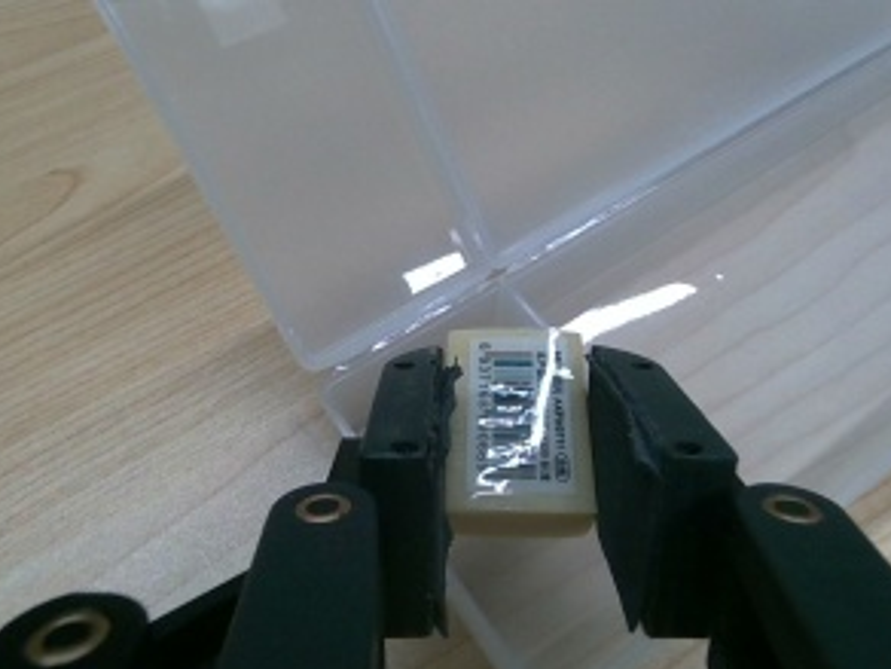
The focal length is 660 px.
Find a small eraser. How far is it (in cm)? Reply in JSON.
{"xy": [520, 478], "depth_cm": 8.6}
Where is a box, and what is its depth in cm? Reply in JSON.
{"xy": [758, 187], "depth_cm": 17.1}
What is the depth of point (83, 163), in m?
0.17
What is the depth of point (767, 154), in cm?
17.7
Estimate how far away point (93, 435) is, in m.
0.14
